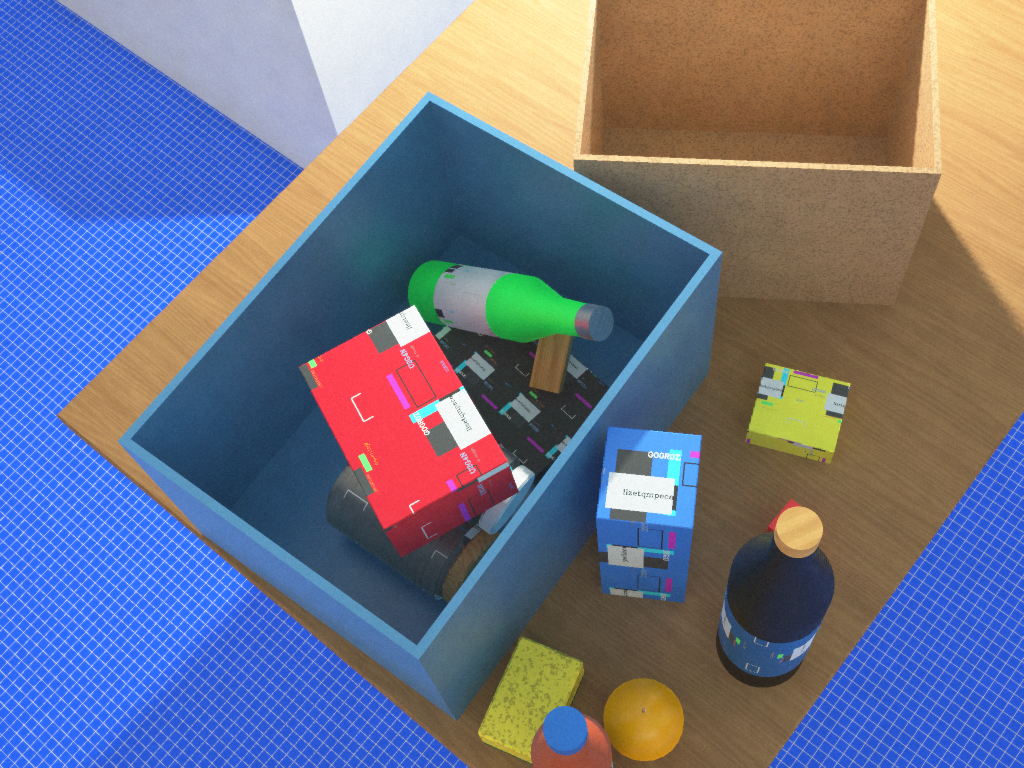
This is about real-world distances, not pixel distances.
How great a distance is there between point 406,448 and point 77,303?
1.438 metres

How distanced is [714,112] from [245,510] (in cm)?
61.3

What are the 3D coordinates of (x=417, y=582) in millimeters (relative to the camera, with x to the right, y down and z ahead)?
(-81, 171, 1119)

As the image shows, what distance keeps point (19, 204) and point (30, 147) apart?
126 millimetres

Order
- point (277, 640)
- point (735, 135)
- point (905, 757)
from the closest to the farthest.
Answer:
point (735, 135), point (905, 757), point (277, 640)

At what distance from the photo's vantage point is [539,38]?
1431mm

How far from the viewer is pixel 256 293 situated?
1.062m

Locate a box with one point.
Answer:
(409,431)

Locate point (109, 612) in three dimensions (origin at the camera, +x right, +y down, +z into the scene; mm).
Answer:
(-622, 353, 2010)

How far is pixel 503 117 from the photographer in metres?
1.389

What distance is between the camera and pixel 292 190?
1371 millimetres

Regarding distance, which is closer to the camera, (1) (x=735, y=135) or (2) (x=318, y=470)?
(2) (x=318, y=470)

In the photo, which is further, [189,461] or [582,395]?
[582,395]

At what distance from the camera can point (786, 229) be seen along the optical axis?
3.783 ft

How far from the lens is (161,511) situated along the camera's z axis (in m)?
2.076

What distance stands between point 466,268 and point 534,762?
46.5cm

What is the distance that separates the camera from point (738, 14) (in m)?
1.193

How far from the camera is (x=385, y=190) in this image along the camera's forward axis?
114.9 centimetres
